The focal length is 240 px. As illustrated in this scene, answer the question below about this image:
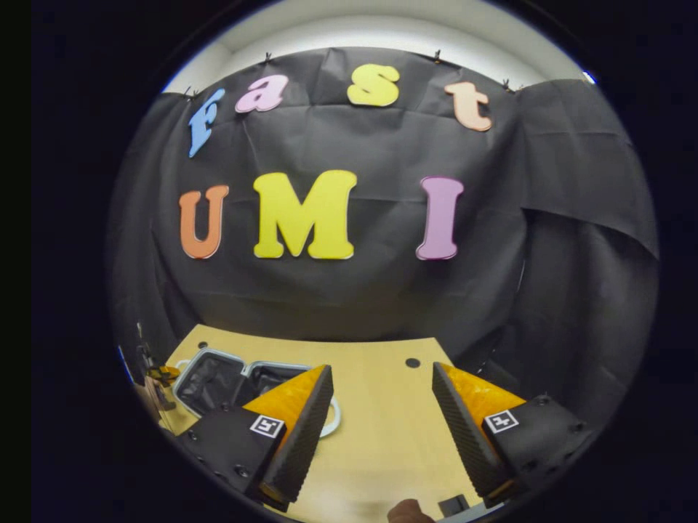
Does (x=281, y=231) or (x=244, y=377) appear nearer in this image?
(x=244, y=377)

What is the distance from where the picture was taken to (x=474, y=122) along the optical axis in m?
0.705

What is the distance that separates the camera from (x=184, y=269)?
869mm

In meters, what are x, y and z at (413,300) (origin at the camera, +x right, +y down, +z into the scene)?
(0.239, 0.161, 0.856)

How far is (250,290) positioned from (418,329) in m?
0.682

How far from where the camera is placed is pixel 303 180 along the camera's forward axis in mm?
768

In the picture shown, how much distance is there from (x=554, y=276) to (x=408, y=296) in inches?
24.57

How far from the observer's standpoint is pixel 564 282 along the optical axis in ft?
2.123

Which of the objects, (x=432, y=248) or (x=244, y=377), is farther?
(x=432, y=248)

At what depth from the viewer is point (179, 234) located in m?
0.841

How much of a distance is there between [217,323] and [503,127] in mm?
1551

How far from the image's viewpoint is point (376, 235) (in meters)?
0.797

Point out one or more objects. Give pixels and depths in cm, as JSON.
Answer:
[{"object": "small silver-rimmed suitcase", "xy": [227, 378], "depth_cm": 58.6}, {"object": "light wooden counter", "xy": [380, 407], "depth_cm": 56.0}]

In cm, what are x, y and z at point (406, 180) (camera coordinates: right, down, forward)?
(18.6, -31.7, 75.7)

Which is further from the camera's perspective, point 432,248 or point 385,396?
point 432,248

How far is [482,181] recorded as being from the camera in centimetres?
75.4

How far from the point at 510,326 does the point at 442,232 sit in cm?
64.1

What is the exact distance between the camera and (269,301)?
86.8 cm
